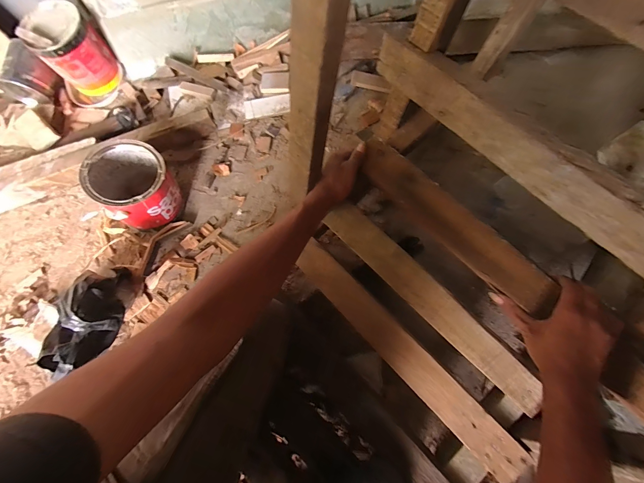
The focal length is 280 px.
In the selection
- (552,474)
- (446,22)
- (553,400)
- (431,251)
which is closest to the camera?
(552,474)

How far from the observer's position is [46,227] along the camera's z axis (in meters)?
0.72

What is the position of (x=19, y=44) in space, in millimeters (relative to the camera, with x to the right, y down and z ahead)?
(-789, -514, 738)

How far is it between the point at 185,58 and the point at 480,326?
0.98 metres

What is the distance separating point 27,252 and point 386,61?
0.92 meters

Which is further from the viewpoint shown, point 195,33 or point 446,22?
point 195,33

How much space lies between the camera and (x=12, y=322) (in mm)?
636

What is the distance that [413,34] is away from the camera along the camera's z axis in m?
0.39

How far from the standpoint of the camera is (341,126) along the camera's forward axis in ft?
2.56

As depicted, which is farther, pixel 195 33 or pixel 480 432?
pixel 195 33

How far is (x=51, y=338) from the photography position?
0.51m

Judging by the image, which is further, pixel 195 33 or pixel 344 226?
pixel 195 33

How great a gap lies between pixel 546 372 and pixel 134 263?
80.4cm

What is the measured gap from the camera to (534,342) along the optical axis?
1.205 feet

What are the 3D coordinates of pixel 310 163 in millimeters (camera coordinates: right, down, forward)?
(-17, -113, 407)

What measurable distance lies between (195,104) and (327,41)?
2.268 feet

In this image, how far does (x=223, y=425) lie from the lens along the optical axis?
1.173 feet

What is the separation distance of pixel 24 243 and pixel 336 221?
80.7 centimetres

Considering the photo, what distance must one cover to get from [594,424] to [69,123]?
3.987 ft

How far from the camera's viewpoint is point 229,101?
0.80 metres

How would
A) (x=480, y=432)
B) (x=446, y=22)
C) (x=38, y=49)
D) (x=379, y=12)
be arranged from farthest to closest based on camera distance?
(x=379, y=12), (x=38, y=49), (x=480, y=432), (x=446, y=22)

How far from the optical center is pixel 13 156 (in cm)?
80.0

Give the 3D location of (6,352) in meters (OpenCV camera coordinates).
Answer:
(-0.698, 0.246, 0.627)
